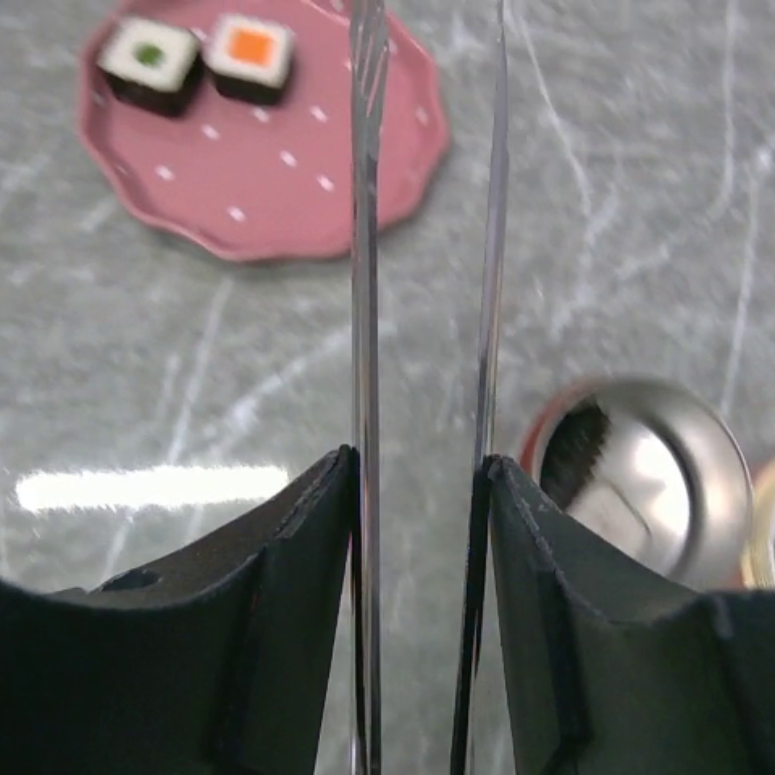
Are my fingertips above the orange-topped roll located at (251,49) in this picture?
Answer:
No.
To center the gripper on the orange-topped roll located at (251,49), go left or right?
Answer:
Going by the photo, left.
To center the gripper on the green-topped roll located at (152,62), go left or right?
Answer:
Going by the photo, left.
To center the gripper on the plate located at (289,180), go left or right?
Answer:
Going by the photo, left.
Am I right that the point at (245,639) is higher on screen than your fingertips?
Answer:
No.
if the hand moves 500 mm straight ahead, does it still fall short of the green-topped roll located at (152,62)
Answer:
No.
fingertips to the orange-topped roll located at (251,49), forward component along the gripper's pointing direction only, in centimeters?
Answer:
About 28 cm.
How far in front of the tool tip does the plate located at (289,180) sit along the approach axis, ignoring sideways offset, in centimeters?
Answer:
The plate located at (289,180) is 23 cm ahead.
